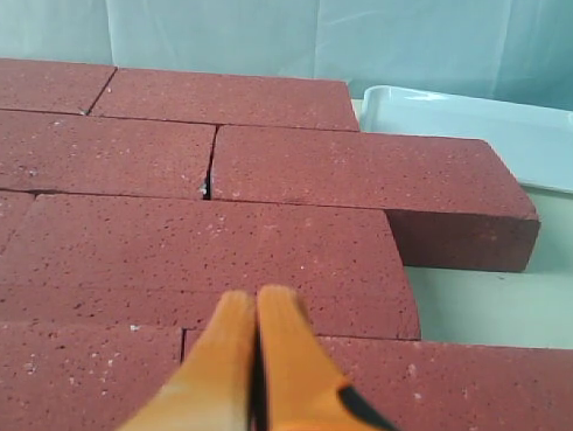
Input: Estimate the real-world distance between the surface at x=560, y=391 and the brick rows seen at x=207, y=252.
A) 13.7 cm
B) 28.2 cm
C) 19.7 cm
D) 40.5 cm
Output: C
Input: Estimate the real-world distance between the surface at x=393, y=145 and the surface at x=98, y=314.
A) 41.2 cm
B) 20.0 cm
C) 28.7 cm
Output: C
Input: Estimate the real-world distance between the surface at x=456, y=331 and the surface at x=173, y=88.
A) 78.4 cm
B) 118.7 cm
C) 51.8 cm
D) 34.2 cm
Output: D
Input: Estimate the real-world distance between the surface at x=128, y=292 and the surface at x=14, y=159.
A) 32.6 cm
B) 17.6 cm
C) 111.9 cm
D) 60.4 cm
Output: B
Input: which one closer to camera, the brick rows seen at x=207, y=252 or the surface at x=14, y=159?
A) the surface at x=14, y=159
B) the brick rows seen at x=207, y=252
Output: B
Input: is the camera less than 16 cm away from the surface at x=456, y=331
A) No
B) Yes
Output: A
